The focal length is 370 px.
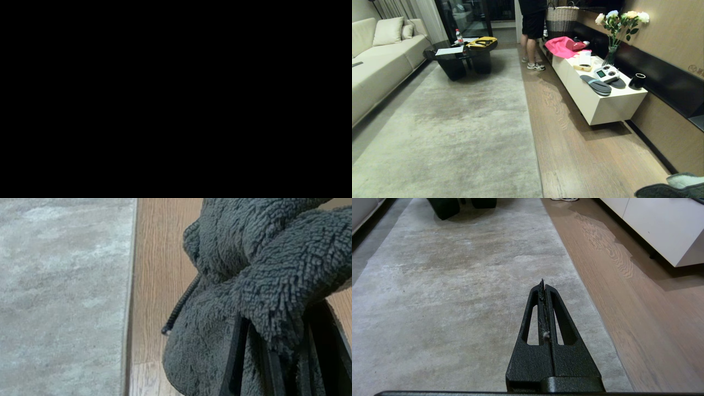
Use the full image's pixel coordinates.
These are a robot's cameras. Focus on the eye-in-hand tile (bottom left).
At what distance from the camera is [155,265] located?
108.4cm

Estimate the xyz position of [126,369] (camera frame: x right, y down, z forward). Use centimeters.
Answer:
(-11.3, 16.7, 88.8)

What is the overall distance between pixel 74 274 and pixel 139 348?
33.6 cm

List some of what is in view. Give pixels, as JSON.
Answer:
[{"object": "cloth", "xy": [295, 209]}]

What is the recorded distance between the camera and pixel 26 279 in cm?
113.7

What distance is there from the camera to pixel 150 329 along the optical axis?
3.095 feet

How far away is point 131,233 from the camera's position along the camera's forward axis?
1.19 metres

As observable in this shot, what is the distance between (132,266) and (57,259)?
0.23 metres

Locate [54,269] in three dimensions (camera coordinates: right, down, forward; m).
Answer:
(-0.345, -0.079, 1.144)

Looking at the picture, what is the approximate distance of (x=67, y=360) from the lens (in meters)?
0.93

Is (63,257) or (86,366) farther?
(63,257)

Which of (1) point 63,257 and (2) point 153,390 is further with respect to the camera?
(1) point 63,257

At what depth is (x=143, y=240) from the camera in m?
1.16

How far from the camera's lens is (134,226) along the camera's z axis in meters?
1.21

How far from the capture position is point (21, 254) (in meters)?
1.22

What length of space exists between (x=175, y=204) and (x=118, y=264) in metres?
0.31

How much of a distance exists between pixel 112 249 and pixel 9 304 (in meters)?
0.31
